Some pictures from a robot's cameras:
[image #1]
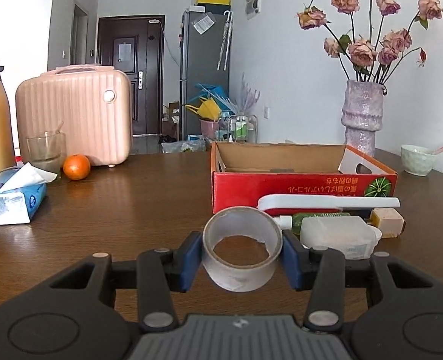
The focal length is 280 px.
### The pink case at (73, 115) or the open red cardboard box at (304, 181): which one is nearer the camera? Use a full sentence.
Comparing the pink case at (73, 115) and the open red cardboard box at (304, 181), the smaller distance from the camera belongs to the open red cardboard box.

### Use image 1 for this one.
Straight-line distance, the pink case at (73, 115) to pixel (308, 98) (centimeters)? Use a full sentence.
distance from the pink case at (73, 115) to pixel (308, 98) is roughly 130.5 cm

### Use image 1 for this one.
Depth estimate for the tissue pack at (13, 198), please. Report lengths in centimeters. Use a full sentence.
Looking through the camera, the tissue pack at (13, 198) is about 36.0 cm away.

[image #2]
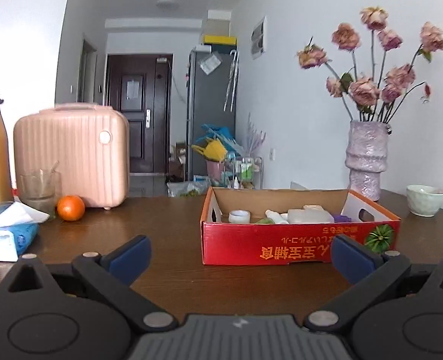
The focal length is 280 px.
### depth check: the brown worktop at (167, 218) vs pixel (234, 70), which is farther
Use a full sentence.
Seen from the camera, of the brown worktop at (167, 218) and pixel (234, 70) the further one is pixel (234, 70).

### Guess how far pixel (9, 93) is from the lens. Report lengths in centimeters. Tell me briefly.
Pixel (9, 93) appears at a camera distance of 222.7 cm.

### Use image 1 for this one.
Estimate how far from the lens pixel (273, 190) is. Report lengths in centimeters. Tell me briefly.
Pixel (273, 190) has a depth from the camera of 43.6 cm.

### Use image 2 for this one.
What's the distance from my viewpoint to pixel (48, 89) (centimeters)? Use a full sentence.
The estimated depth of pixel (48, 89) from the camera is 235.3 cm.

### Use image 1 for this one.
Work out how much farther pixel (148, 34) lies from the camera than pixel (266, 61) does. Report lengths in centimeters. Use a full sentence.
The distance from the camera to pixel (148, 34) exceeds that to pixel (266, 61) by 224.1 cm.

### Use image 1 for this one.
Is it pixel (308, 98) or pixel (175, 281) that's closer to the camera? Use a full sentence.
Of pixel (308, 98) and pixel (175, 281), the camera is closer to pixel (175, 281).

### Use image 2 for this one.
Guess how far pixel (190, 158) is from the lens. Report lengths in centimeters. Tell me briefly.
Pixel (190, 158) is at a depth of 332.1 cm.

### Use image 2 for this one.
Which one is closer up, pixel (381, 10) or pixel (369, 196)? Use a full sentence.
Checking pixel (381, 10) against pixel (369, 196), the one with less depth is pixel (381, 10).

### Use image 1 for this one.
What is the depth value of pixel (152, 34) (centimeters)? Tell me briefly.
In camera coordinates, pixel (152, 34) has a depth of 433.9 cm.

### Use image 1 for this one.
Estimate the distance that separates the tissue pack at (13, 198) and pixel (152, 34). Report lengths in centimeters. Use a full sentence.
The 3D distance between the tissue pack at (13, 198) and pixel (152, 34) comes to 479.9 cm.

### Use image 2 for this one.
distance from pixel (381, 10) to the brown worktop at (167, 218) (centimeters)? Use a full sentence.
As the crow flies, pixel (381, 10) to the brown worktop at (167, 218) is 74.9 cm.

